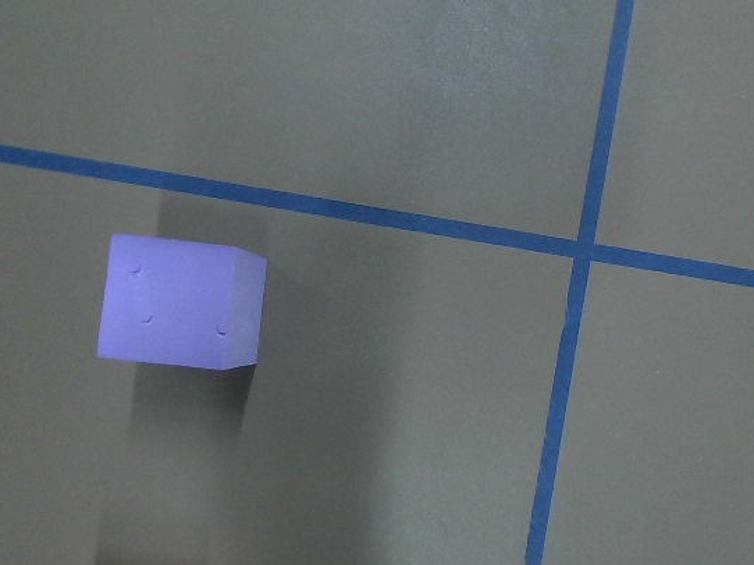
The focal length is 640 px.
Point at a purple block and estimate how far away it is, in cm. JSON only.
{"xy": [181, 301], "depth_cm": 30.9}
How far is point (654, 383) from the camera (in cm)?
37.2
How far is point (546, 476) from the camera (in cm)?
37.0
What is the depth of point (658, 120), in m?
0.375
